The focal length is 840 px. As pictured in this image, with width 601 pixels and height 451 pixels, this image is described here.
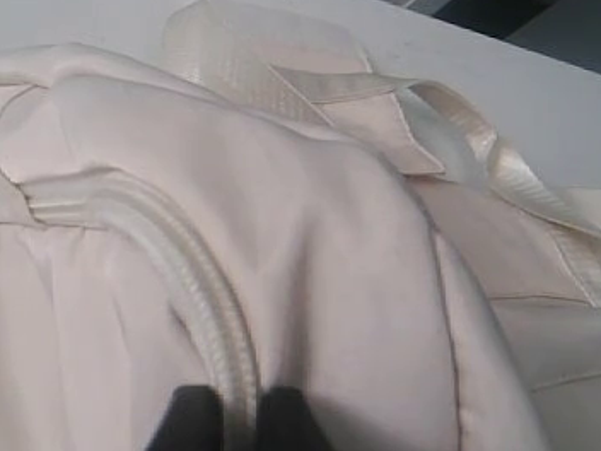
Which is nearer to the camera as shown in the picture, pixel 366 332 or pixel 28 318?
pixel 366 332

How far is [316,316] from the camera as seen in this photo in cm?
14.7

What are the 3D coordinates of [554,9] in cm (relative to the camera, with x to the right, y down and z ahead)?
(23.0, -19.8, 80.0)

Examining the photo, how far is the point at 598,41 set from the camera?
33.23 inches

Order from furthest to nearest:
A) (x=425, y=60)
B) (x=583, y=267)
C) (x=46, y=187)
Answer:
(x=425, y=60), (x=583, y=267), (x=46, y=187)

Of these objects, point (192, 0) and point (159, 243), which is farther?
point (192, 0)

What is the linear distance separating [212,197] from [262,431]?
0.07m

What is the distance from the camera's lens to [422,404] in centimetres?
14.1

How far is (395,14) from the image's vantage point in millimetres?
544

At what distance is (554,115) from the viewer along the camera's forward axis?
0.59 metres

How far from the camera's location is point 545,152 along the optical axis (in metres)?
0.55

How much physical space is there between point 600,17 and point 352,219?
28.78 inches

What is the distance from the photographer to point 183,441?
9.7 cm

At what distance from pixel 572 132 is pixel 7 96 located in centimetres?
42.3

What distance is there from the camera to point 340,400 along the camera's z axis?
139 millimetres

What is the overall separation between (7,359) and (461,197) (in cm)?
23.8

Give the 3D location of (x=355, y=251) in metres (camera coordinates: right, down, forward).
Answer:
(0.010, 0.005, 0.156)

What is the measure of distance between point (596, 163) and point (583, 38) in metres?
0.30

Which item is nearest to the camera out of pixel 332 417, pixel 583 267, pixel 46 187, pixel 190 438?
pixel 190 438

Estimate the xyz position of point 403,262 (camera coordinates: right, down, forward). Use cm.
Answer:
(1.9, 0.7, 15.6)

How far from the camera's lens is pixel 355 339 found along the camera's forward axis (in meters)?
0.15

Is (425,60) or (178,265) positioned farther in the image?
(425,60)

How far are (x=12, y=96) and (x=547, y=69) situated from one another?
440 millimetres
